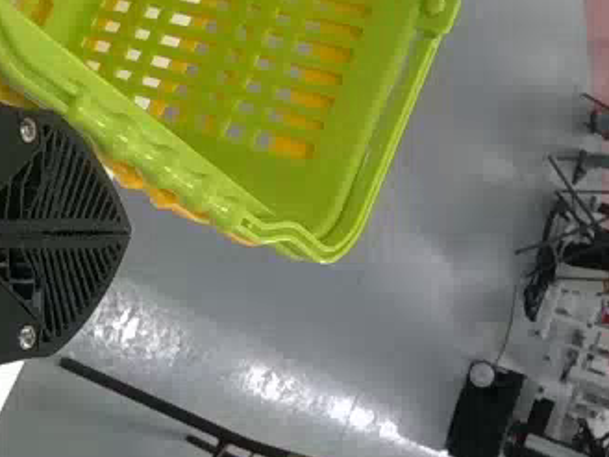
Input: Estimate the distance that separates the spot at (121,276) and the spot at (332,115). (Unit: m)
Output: About 1.30 meters.
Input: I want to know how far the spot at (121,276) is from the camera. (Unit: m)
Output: About 1.57 meters.
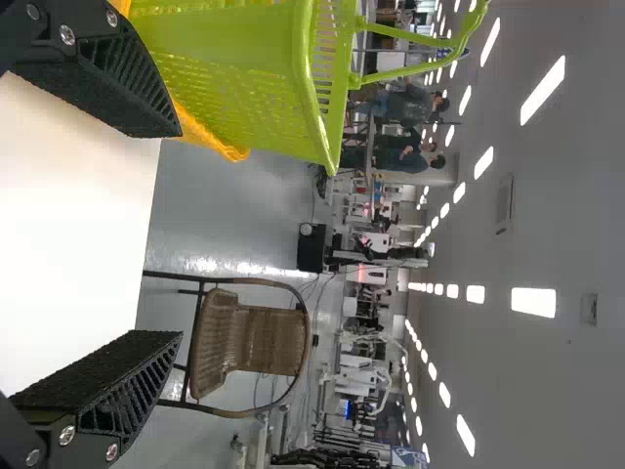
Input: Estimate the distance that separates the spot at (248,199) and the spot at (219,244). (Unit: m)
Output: About 0.57 meters.
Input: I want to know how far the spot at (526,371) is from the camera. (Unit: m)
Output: About 4.12 meters.
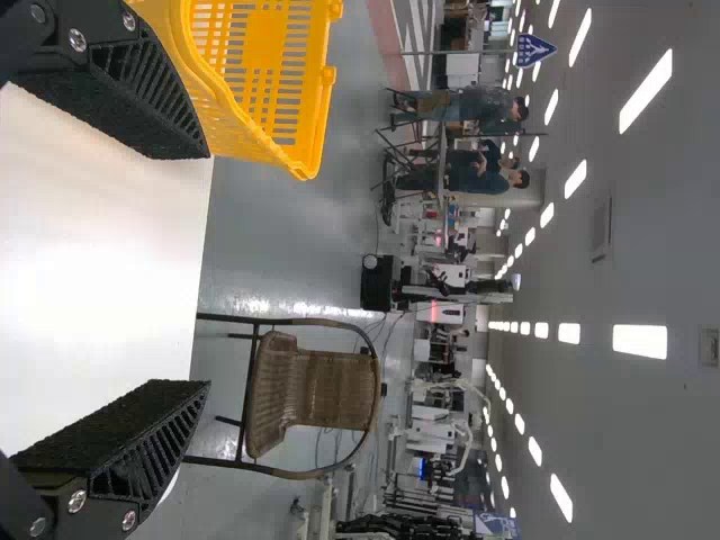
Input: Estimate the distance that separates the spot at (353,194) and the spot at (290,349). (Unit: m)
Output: About 2.59 meters.
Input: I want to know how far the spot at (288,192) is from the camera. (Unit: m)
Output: About 2.66 meters.
